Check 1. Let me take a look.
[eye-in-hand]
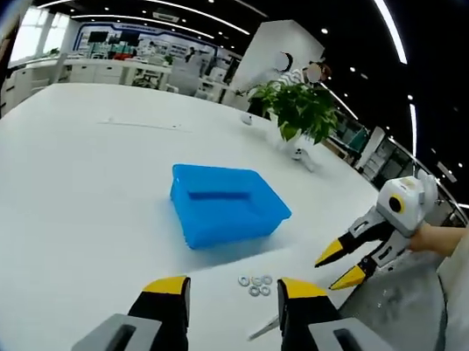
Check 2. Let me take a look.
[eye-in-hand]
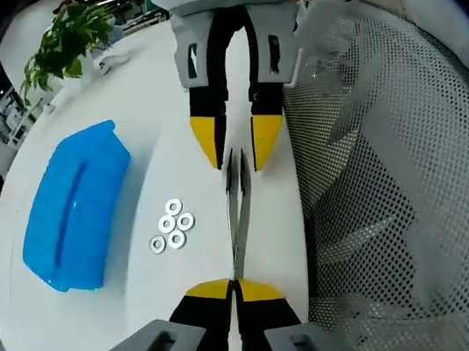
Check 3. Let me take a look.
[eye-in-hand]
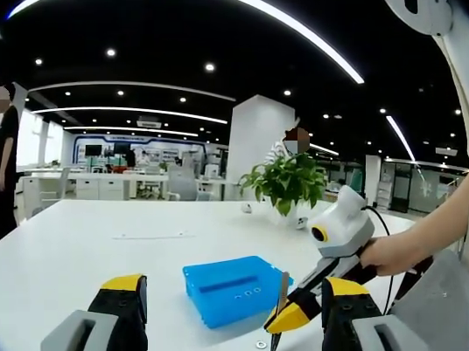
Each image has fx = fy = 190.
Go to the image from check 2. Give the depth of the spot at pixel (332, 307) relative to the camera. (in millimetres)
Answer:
102
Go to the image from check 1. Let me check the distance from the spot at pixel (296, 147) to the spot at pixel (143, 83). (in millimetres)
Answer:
4444
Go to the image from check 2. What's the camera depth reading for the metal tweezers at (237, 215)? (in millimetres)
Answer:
142
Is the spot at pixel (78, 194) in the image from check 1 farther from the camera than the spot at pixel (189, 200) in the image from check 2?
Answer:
Yes
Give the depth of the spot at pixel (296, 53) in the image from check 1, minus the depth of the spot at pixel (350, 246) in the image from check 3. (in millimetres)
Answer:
2422
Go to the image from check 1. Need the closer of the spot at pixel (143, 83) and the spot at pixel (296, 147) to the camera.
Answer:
spot at pixel (296, 147)
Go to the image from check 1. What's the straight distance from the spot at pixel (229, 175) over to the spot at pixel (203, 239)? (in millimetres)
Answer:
137
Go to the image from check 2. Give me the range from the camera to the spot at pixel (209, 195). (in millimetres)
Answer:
155
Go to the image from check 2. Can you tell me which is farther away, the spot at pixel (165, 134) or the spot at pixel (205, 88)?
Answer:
spot at pixel (165, 134)
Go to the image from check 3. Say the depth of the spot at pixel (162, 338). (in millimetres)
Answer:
163
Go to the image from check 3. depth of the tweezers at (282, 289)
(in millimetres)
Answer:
174
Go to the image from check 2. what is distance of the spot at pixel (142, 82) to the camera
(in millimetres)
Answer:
305
